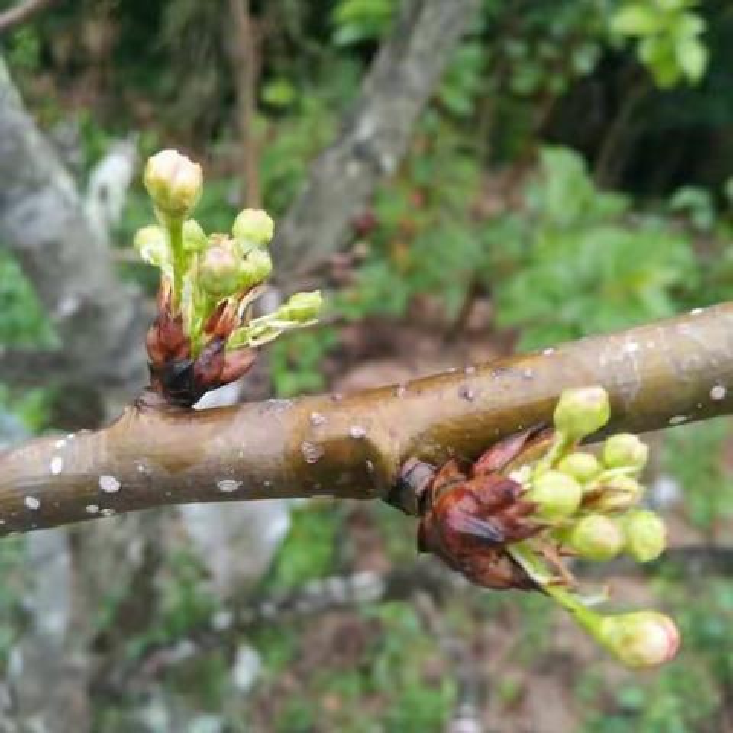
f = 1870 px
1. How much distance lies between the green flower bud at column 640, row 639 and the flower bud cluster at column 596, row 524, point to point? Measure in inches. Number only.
0.4
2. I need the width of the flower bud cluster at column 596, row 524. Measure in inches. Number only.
0.5
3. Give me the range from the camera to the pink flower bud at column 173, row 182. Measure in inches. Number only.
6.8
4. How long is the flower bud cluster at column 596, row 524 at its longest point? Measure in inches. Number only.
1.0
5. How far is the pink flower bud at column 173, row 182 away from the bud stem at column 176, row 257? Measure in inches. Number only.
0.4
